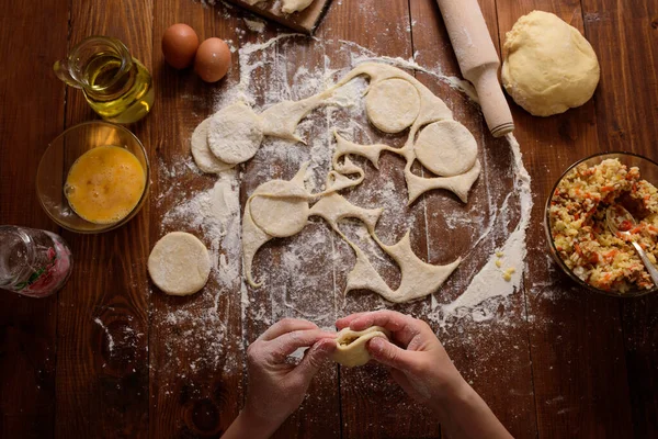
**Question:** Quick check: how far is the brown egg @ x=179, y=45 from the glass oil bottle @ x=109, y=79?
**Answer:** Approximately 90 millimetres.

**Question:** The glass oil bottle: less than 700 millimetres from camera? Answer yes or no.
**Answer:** No.

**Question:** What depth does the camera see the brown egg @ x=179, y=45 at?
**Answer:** Approximately 1005 millimetres.

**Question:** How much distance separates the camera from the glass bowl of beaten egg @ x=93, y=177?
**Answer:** Approximately 1002 millimetres.

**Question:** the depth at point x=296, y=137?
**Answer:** Approximately 1027 millimetres.

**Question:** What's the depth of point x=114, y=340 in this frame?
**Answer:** Approximately 997 millimetres.

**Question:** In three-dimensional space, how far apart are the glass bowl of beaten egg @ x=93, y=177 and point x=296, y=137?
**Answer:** Approximately 242 millimetres.

